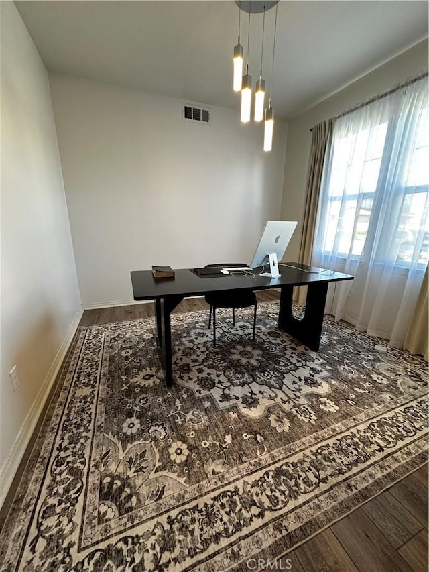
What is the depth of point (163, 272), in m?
1.922
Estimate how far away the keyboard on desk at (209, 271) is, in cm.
218.9
